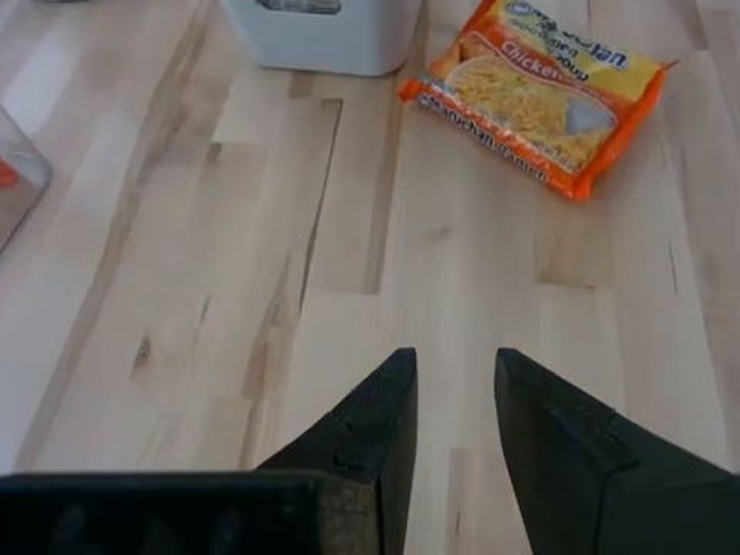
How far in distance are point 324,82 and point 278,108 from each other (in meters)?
0.040

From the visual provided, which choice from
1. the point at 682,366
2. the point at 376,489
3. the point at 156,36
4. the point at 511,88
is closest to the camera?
the point at 376,489

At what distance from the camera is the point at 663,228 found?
281 mm

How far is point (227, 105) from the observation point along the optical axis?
14.65 inches

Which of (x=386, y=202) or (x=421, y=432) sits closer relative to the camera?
(x=421, y=432)

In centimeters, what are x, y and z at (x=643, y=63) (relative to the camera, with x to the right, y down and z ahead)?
(17.3, -13.5, 30.1)

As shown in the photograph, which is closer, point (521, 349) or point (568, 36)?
point (521, 349)

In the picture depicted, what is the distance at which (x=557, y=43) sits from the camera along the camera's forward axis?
0.313 meters

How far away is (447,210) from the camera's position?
305mm

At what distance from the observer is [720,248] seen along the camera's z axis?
270 mm

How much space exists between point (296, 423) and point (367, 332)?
5.9cm

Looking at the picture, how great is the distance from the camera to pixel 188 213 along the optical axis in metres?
0.327

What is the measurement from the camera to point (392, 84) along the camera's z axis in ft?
1.190

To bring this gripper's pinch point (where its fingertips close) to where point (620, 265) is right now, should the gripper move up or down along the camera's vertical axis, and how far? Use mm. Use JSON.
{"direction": "up", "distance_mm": 27}

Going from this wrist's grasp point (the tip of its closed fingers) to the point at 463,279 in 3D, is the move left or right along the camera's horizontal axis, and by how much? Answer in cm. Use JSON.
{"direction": "right", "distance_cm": 3.4}

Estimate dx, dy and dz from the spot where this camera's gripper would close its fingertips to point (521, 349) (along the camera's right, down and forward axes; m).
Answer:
(0.061, 0.018, 0.149)

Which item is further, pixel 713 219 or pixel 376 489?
pixel 713 219

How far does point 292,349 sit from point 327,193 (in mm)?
105

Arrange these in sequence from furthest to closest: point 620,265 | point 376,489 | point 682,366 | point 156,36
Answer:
point 156,36, point 620,265, point 682,366, point 376,489

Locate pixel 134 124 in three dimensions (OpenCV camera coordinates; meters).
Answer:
(-0.169, -0.110, 0.374)

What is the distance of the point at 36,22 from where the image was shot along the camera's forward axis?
0.446m

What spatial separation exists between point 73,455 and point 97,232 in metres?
0.138

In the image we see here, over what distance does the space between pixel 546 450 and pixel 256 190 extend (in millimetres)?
287

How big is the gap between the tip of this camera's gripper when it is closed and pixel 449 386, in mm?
151

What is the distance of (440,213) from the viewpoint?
0.304 meters

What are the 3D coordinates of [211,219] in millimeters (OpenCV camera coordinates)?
(-99, -36, 323)

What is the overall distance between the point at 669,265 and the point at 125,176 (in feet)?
1.143
